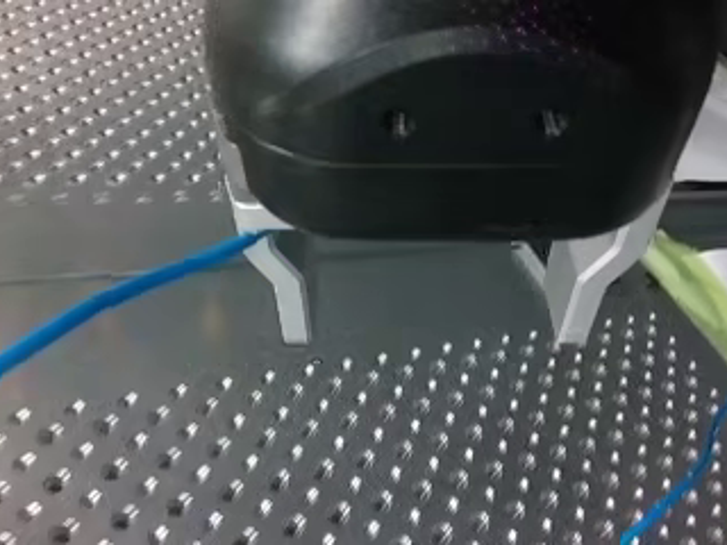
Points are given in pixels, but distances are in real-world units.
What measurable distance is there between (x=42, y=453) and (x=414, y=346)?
178 millimetres

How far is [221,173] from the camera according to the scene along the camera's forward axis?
408 mm

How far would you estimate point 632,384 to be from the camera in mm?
385

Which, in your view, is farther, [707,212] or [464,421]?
[707,212]

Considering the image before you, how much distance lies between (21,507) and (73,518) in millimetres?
18

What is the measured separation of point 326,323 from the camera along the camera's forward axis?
0.350m

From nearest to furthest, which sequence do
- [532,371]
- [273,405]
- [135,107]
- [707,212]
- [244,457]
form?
1. [244,457]
2. [273,405]
3. [532,371]
4. [135,107]
5. [707,212]

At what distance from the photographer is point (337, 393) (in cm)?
32.1

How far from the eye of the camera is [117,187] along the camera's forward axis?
1.228ft

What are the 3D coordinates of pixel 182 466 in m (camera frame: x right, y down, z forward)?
(-0.071, 0.077, 0.273)

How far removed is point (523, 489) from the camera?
31.6cm

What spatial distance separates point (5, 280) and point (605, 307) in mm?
332

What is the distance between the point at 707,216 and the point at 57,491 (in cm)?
52.5

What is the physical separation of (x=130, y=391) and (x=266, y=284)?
93 mm

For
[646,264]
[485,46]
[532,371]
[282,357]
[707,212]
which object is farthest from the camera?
[707,212]

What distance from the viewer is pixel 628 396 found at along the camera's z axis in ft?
1.240

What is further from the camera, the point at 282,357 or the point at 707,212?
the point at 707,212

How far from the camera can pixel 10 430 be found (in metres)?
0.264

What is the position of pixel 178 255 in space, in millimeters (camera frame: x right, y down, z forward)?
(-94, -9, 353)

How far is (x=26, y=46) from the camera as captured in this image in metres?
0.437

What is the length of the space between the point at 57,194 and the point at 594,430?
0.300 metres

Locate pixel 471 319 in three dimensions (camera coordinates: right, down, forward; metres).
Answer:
(0.061, 0.026, 0.386)

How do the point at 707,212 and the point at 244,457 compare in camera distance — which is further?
the point at 707,212
